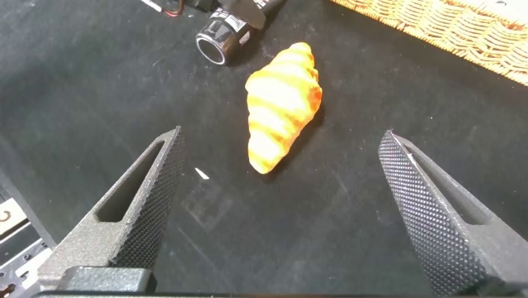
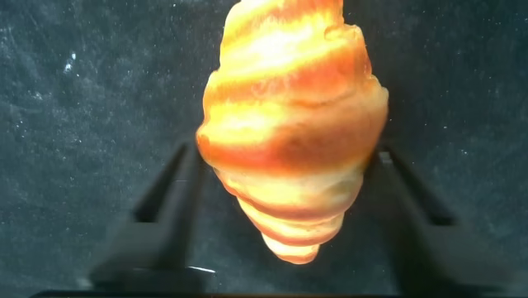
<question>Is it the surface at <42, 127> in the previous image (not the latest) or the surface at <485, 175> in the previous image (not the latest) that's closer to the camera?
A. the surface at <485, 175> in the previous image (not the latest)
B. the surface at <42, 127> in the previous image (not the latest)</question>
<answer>A</answer>
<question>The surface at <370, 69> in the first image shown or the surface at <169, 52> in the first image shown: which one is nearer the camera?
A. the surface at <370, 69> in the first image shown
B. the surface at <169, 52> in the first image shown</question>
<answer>A</answer>
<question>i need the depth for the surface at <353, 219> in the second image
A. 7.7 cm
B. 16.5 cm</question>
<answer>B</answer>
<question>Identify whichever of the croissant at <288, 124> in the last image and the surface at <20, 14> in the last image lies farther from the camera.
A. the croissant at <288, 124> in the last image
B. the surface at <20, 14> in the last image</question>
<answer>B</answer>
